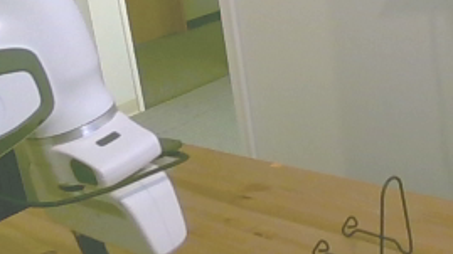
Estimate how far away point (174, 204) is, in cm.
56.8
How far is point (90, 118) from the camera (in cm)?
57.0
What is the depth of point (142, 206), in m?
0.548
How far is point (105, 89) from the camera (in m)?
0.592
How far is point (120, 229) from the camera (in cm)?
58.6
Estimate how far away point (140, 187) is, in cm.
55.2
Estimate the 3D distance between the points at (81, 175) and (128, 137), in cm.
5.0
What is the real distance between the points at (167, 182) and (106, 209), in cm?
6.8
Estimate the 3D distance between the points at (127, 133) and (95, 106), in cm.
3.6
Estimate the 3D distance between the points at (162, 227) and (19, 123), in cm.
14.6
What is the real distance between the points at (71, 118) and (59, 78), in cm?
3.7
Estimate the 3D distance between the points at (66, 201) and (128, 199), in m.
0.132
